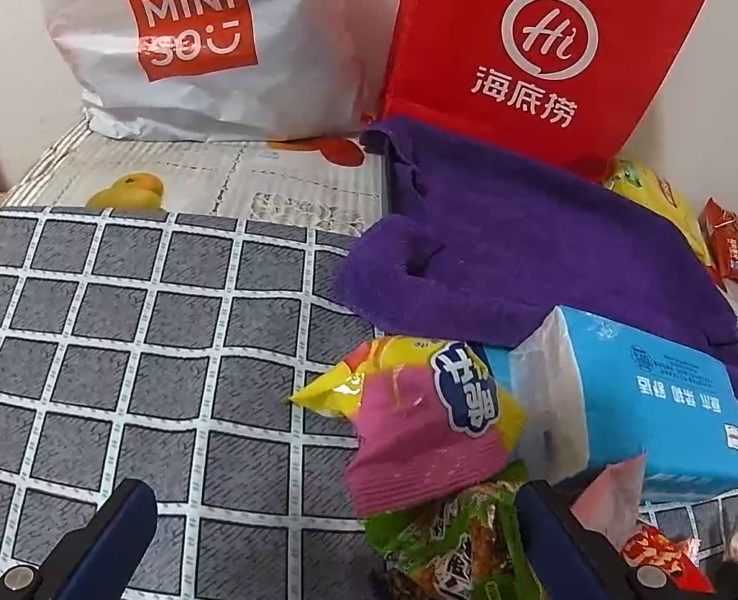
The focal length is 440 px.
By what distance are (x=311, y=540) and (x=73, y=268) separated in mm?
194

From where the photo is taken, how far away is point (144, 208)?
0.264 metres

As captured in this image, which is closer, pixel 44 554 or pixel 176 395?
pixel 44 554

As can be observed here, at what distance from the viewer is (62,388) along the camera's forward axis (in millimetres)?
171

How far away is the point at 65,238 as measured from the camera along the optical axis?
0.216 m

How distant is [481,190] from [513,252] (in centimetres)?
7.4

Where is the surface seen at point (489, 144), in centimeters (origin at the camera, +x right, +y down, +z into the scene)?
(10.8, -14.1, 37.0)

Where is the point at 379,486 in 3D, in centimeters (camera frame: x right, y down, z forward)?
(0.4, 5.7, 12.9)

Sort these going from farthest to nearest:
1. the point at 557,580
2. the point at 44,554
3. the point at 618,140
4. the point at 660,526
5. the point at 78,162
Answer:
the point at 618,140, the point at 78,162, the point at 660,526, the point at 44,554, the point at 557,580

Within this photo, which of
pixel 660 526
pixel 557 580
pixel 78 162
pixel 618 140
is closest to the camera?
pixel 557 580

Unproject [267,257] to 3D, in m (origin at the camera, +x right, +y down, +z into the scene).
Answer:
(-0.058, -0.025, 0.248)

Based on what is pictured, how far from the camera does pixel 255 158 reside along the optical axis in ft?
1.076

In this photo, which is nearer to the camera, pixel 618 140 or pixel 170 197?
pixel 170 197

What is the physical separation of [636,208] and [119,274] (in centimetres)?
45.5

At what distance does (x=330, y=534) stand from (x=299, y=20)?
31.2 cm

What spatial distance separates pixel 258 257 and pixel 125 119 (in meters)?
0.201

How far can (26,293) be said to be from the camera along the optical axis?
0.637ft

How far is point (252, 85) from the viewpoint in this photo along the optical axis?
297 millimetres

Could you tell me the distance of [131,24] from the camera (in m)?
0.247

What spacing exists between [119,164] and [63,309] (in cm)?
15.1

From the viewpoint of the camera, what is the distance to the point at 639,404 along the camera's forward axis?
0.579ft

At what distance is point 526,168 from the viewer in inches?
14.80

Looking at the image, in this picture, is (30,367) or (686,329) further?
(686,329)
